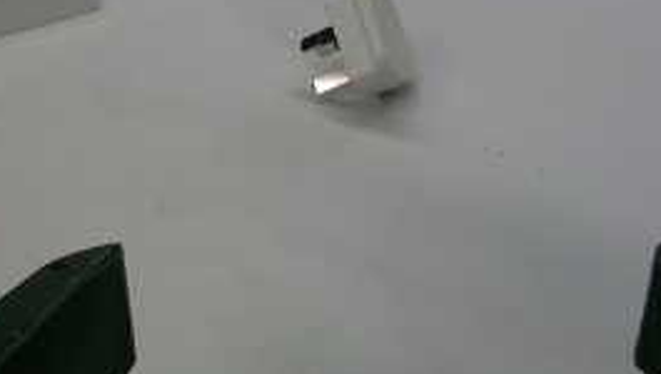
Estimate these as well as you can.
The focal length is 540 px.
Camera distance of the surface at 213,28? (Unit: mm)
The depth is 267 millimetres.
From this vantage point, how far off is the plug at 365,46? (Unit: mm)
Roughly 187 millimetres.
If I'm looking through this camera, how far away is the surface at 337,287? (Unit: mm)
Close to 153 millimetres.
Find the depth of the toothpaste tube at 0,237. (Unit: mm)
No toothpaste tube in view, so I can't say.
